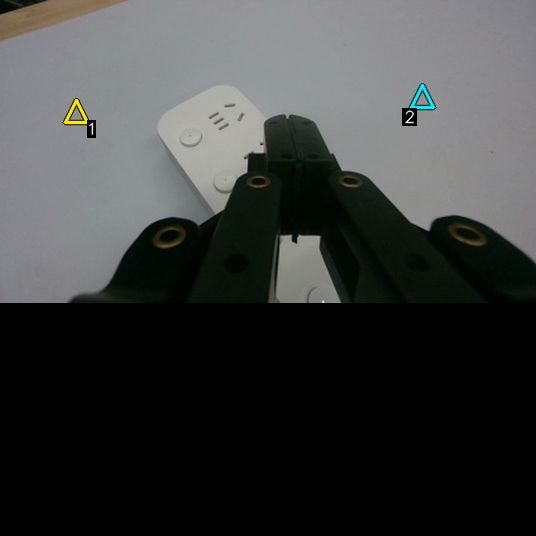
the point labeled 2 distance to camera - 24.8 cm.
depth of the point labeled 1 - 23.6 cm.
